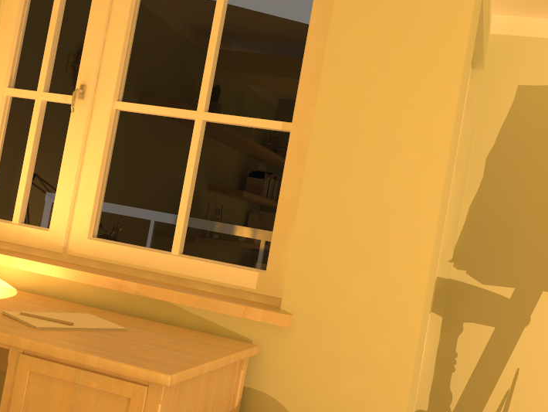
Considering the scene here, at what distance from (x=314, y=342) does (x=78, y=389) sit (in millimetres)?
815

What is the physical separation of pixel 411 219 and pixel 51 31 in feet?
5.49

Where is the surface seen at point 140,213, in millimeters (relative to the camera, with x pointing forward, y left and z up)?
(2645, 517, -30)

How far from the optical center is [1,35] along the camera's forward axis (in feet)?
9.44

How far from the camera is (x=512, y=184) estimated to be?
3438 millimetres

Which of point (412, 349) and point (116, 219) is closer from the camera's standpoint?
point (412, 349)

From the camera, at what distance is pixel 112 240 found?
2669mm

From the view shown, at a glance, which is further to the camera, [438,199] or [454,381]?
[454,381]

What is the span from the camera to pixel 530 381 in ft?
10.9

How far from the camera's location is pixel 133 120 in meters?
2.69

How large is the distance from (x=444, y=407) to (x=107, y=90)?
2.24 meters

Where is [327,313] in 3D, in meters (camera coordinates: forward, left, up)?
(2.24, -0.18, -0.35)

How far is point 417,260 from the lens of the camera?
85.5 inches

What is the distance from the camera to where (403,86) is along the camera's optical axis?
223cm

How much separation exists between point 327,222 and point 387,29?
0.67 metres

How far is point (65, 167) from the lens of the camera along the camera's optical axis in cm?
273

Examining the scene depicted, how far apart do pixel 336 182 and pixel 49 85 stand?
132cm

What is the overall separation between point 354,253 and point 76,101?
130 cm

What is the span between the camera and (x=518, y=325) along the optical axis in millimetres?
3370

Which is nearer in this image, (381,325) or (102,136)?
(381,325)

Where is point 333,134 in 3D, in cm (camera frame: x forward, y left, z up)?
(229, -20, 24)

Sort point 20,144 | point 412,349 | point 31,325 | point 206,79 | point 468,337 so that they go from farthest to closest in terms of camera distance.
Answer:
1. point 468,337
2. point 20,144
3. point 206,79
4. point 412,349
5. point 31,325

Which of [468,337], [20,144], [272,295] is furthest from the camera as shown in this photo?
[468,337]
